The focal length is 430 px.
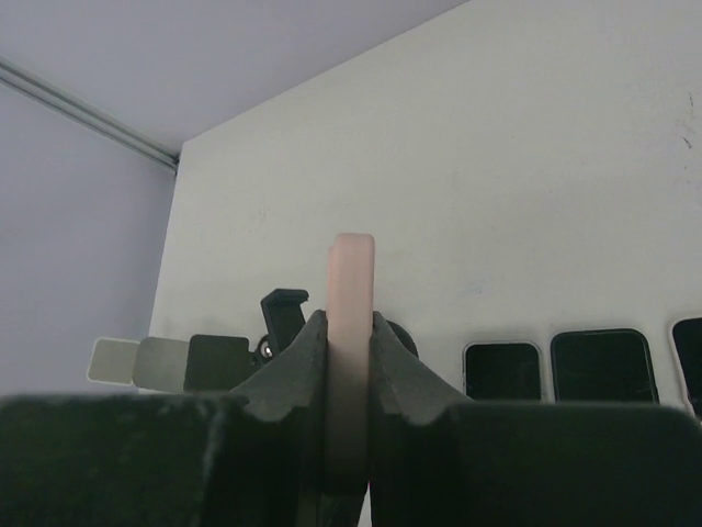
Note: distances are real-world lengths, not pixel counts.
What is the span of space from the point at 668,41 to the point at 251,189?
1.887ft

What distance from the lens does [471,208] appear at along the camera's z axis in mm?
481

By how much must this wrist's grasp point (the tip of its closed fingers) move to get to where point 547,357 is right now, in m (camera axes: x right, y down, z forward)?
(0.182, 0.064, 0.244)

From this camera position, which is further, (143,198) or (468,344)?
(143,198)

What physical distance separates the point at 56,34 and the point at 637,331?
0.855m

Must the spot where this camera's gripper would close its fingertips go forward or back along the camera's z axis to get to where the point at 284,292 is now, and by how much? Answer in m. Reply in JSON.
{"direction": "forward", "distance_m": 0.192}

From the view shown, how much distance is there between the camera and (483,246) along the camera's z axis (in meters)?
0.460

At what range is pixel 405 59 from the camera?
605 mm

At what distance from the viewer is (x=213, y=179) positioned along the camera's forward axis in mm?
797

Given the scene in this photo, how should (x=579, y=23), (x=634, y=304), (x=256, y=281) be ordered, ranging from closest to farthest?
1. (x=634, y=304)
2. (x=579, y=23)
3. (x=256, y=281)

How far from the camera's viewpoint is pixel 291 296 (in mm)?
344

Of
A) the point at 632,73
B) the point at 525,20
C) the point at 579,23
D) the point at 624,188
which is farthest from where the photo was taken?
the point at 525,20

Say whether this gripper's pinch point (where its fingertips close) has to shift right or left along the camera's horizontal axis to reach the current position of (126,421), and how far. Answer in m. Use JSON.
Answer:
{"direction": "left", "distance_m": 0.016}

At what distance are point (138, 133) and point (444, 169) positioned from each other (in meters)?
0.675

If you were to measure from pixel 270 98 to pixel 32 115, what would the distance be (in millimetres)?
411

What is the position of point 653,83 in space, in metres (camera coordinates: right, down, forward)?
(0.290, -0.179, 0.409)

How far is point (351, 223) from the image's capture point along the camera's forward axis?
1.885 ft

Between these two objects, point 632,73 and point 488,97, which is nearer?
point 632,73

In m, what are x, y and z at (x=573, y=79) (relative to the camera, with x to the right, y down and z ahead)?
(0.237, -0.204, 0.455)

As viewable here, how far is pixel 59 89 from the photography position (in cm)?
75.4

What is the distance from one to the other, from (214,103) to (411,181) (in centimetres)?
45.7

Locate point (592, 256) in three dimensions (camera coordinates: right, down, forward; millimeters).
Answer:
(224, -12, 396)

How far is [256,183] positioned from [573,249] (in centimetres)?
50.2

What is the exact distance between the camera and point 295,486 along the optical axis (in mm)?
62

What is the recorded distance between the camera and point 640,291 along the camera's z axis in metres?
0.367

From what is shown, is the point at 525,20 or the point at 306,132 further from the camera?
the point at 306,132

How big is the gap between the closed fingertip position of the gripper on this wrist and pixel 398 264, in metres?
0.370
